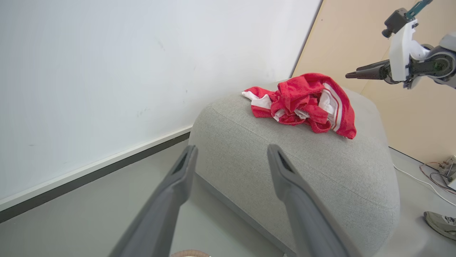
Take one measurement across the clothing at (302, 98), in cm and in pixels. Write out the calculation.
True size ≈ 14.2 cm
Endpoints: (295, 125), (309, 73)
Size in pixels = √((309 - 295)² + (125 - 73)²) = 54 px
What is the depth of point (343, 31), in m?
1.265
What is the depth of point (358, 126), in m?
0.519
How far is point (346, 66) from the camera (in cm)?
134.1
